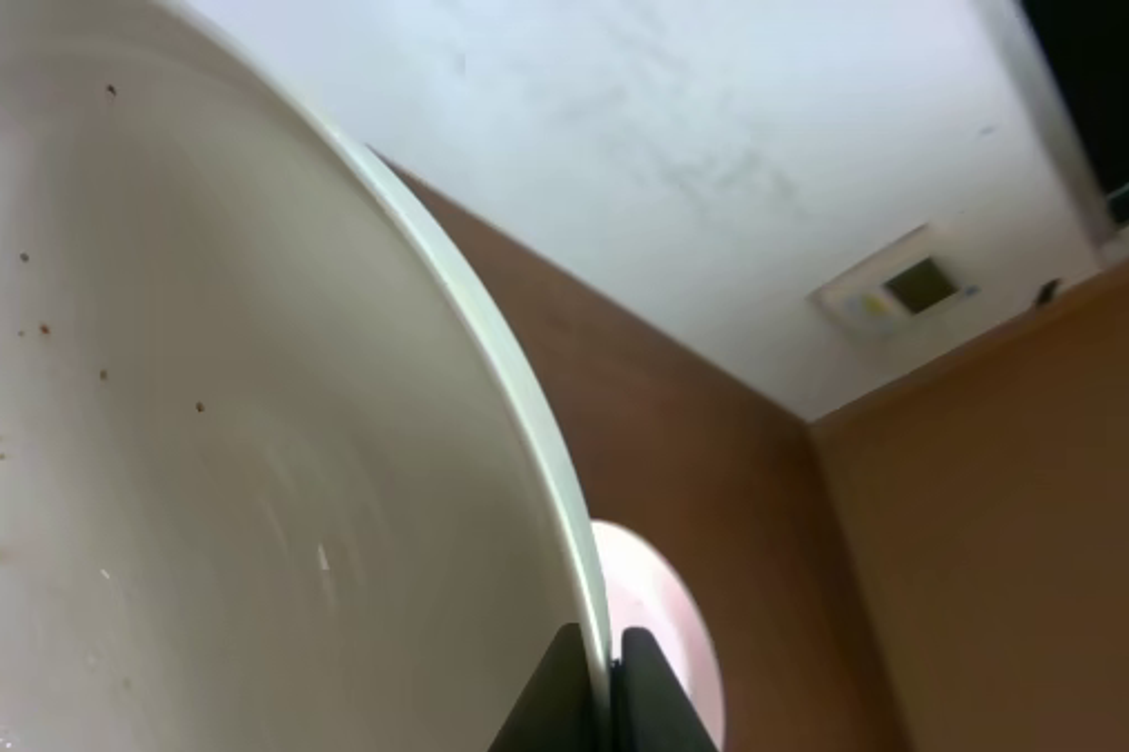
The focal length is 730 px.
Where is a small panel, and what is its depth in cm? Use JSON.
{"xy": [909, 283], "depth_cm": 74.0}
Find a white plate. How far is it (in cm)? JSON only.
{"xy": [185, 446], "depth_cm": 13.8}
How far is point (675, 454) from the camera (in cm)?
65.2
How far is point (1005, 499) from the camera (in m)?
0.761
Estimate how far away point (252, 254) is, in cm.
12.1
